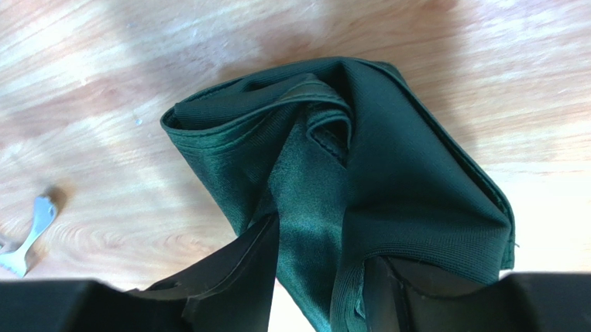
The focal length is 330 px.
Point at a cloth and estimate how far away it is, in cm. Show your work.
Location: (311, 142)
Edges: (280, 237), (431, 115)
Span in pixels = sqrt((431 - 280)^2 + (237 - 115)^2) = 194 px
Physical span ≈ 7.7 cm
Distance = focal length * physical span / span in pixels = 330 * 7.7 / 194 = 13.1 cm
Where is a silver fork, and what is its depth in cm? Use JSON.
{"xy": [12, 260], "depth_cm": 26.6}
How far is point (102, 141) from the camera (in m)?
0.167
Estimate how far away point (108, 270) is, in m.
0.260
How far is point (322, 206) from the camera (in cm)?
13.0
